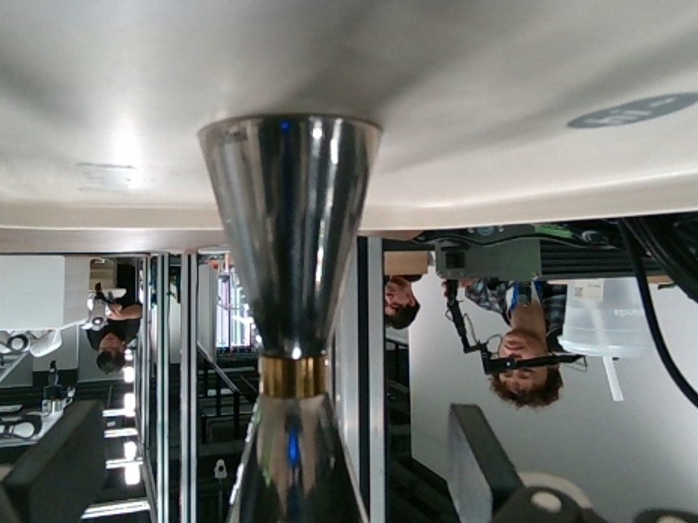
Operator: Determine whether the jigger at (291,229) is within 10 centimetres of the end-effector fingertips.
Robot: yes
